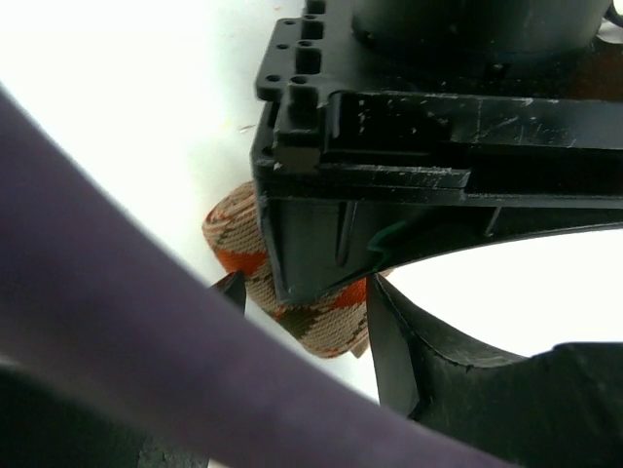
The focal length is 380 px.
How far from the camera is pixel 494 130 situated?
0.244 ft

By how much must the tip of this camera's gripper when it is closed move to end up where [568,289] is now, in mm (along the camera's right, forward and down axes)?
(181, 118, 22)

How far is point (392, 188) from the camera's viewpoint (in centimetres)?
8.6

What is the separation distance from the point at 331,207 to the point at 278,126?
34mm

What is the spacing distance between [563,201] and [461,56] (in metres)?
0.04

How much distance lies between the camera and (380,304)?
4.46 inches

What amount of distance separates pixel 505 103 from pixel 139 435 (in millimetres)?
89

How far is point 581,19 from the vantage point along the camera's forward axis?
7.1 cm

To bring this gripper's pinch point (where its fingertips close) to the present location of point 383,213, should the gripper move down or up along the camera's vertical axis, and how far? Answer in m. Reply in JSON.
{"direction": "up", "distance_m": 0.024}

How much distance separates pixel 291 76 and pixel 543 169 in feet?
0.20

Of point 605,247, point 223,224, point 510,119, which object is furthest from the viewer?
point 605,247

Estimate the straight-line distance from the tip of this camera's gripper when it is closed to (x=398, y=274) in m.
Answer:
0.08

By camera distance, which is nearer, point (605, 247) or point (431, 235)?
point (431, 235)

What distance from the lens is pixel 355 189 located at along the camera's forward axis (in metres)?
0.09

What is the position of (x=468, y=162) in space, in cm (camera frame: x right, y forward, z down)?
(3.3, 8.3, -1.5)

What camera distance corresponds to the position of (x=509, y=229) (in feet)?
0.34

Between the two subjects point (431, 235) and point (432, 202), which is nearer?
point (432, 202)

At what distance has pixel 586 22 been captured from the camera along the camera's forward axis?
0.234ft

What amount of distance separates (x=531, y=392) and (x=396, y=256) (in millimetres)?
90

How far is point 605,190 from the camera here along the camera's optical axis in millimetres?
89

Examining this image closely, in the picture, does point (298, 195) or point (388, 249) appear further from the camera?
point (388, 249)

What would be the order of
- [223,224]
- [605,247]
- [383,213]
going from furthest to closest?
1. [605,247]
2. [223,224]
3. [383,213]

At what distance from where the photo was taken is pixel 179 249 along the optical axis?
0.578 feet

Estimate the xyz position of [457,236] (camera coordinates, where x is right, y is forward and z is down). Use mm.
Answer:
(41, 114, 1)

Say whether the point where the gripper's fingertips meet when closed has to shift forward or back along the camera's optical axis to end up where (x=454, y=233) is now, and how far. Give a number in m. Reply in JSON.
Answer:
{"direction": "back", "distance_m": 0.035}

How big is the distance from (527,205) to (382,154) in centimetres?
3.7

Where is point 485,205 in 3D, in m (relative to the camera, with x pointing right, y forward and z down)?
(0.038, 0.087, -0.006)
